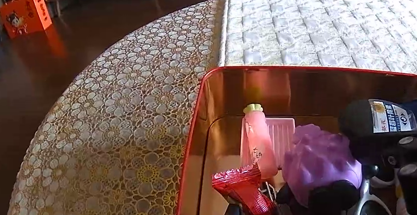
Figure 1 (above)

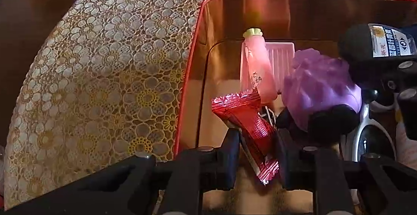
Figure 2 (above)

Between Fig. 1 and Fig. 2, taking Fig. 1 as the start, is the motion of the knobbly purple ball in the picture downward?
no
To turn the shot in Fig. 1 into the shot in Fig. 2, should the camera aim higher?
no
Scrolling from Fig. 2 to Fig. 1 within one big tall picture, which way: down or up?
up
